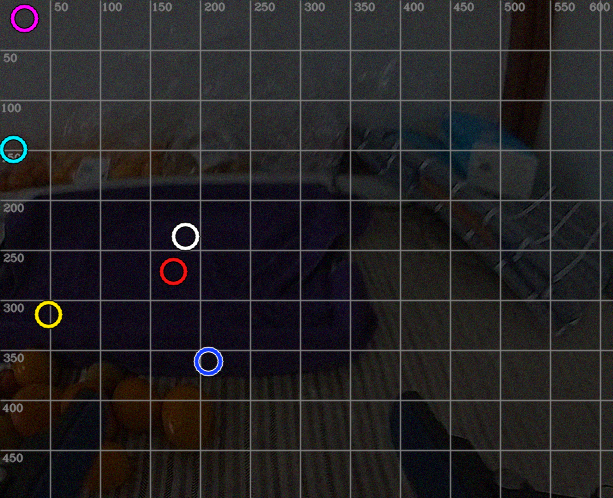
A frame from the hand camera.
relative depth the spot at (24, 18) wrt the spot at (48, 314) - 120 mm.
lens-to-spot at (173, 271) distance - 340 mm.
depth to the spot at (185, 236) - 377 mm.
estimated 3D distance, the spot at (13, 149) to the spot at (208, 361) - 447 mm.
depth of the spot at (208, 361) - 256 mm.
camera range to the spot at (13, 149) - 445 mm.
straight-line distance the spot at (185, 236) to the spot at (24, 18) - 434 mm.
